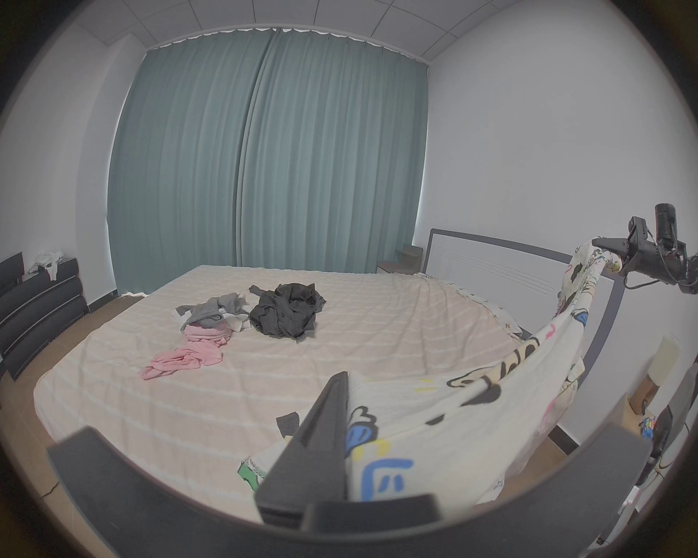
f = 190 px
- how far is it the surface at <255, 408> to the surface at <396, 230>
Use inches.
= 74.6
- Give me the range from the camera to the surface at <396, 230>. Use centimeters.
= 190.4
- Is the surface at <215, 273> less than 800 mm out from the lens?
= no
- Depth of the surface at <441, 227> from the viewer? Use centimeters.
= 149.2
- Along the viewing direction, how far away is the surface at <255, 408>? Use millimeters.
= 343
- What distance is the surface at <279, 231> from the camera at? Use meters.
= 1.587
